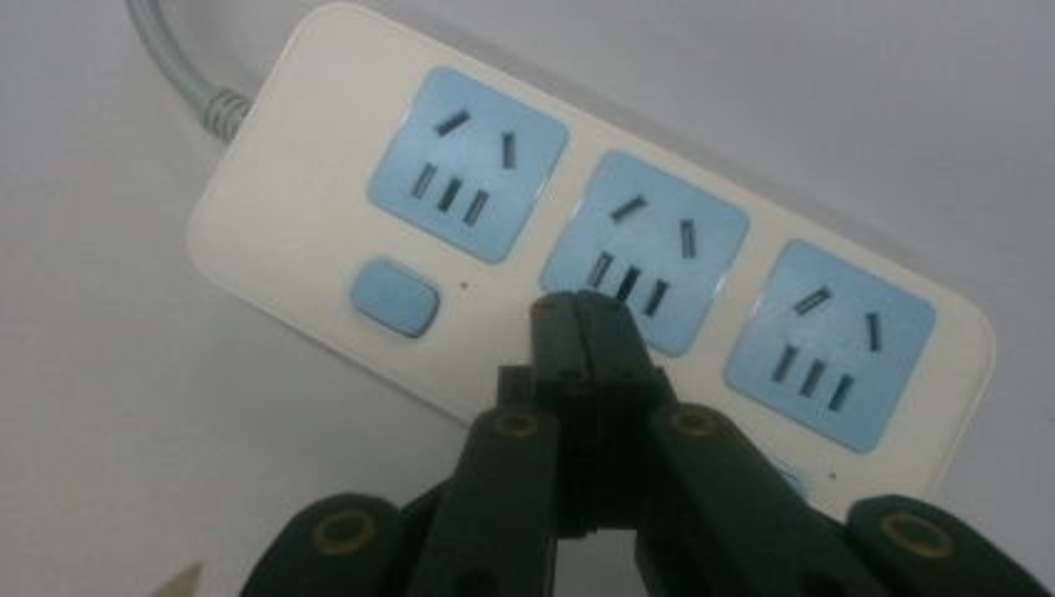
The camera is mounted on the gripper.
the small blue switch at (389, 292) end-to-end length	1.8 centimeters.
the small blue switch at (389, 292) aperture needed	1.1 centimeters.
the power strip at (424, 197) camera distance	11.5 centimeters.
